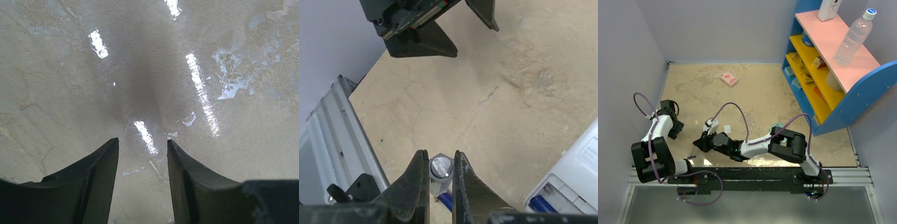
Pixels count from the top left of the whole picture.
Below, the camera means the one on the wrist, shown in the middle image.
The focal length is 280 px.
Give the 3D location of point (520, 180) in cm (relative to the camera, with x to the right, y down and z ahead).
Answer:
(5.5, 5.2, 21.2)

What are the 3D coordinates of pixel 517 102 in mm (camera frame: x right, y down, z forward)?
(59, -8, 240)

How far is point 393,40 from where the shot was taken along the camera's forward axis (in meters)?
0.210

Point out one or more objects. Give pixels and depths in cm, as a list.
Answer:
- metal rail [336, 141]: 38.2 cm
- battery [440, 166]: 13.5 cm

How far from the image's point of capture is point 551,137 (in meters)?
0.211

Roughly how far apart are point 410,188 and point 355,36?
366 millimetres

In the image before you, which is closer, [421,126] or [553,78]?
[553,78]

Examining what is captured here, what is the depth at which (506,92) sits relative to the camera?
25.1cm

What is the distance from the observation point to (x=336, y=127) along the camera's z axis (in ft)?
1.298

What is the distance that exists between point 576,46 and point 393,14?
0.145m

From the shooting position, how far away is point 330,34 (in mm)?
393

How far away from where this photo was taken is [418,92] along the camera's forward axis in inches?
12.64

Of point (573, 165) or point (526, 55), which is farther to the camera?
point (526, 55)

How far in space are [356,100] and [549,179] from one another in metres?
0.296

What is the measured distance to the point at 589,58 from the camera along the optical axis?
216 mm

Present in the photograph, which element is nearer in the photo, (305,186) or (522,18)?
(522,18)

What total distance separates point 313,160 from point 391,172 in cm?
16.6

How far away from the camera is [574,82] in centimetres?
21.7
